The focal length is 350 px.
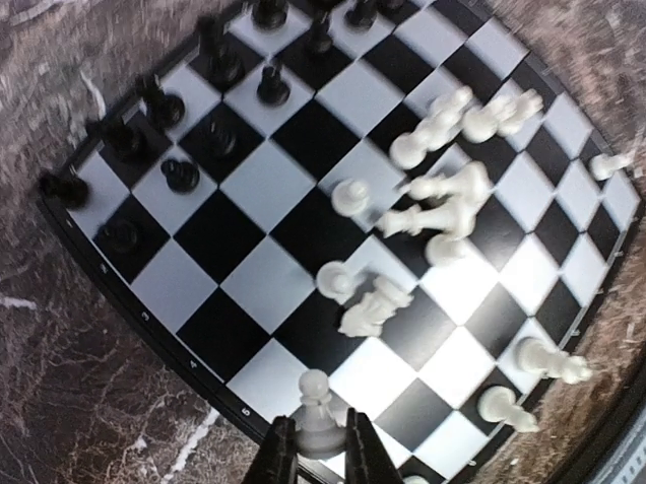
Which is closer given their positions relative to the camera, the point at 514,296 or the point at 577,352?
the point at 514,296

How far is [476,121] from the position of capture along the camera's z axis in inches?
6.21

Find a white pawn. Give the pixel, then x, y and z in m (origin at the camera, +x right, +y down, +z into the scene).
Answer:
(320, 420), at (0.000, 0.047, 0.084)

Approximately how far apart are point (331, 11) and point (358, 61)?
0.119 feet

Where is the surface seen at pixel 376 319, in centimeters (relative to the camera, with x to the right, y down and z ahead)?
(2.3, 3.3, 14.4)

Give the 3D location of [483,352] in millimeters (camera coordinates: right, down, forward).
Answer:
(82, 56, 158)

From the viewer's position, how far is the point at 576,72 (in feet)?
0.64

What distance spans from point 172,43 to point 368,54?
0.12 meters

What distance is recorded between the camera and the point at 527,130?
0.17 meters

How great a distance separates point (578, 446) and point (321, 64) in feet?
1.00

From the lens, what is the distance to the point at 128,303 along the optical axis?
0.477ft

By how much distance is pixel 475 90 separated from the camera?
167mm

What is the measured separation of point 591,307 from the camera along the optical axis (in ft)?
0.54

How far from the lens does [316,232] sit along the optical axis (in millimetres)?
154

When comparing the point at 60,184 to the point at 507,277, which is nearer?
the point at 60,184

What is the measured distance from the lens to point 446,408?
15.4cm

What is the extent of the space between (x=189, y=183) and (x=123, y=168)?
0.130ft
